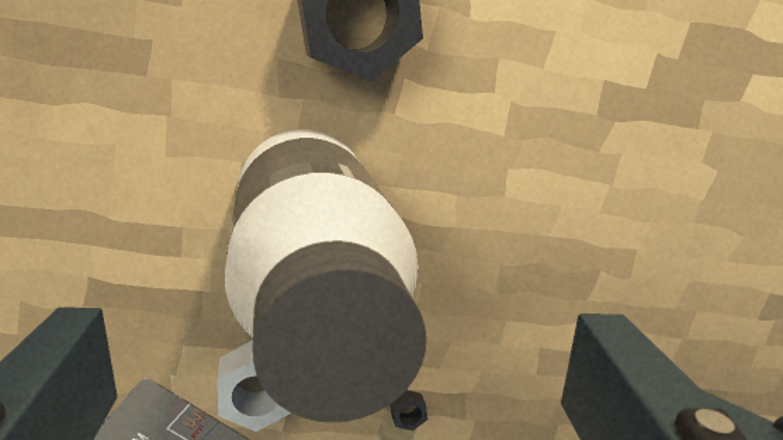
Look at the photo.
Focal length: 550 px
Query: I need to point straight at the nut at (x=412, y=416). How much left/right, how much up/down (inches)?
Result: right: 1.1 in and down: 3.3 in
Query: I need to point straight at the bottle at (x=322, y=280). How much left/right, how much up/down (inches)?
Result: left: 0.1 in and up: 1.0 in
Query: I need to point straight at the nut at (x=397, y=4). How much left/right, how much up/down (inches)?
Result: right: 0.6 in and up: 2.6 in
